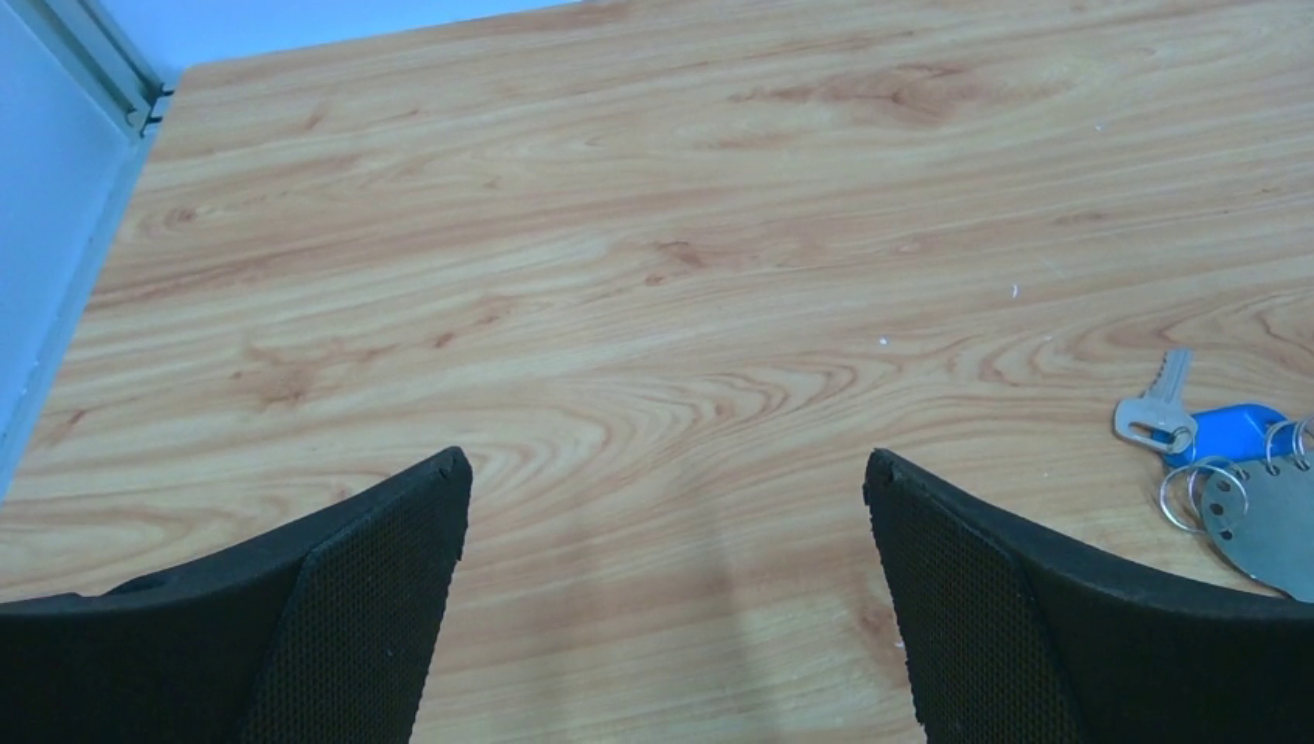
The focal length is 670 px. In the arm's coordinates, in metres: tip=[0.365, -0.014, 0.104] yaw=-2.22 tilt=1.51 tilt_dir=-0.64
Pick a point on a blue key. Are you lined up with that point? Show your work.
Blue key: at (1234, 427)
Spot straight below the gripper: (693, 597)
Error right in the image: about 0.194 m
Error up in the image: about 0.057 m
Image right, in the arm's axes = (cos(yaw), sin(yaw)) = (cos(-2.22), sin(-2.22)) = (-0.605, -0.797)
Image up, in the arm's axes = (-sin(yaw), cos(yaw)) = (0.797, -0.605)
Move = error right * image right + error up * image up = 0.194 * (-0.605, -0.797) + 0.057 * (0.797, -0.605) = (-0.072, -0.189) m
New position = tip + move = (0.365, -0.014) + (-0.072, -0.189) = (0.293, -0.203) m
Distance to move = sqrt((-0.072)^2 + (-0.189)^2) = 0.202 m
Lined up (within 0.02 m)? 0.202 >= 0.02, so no
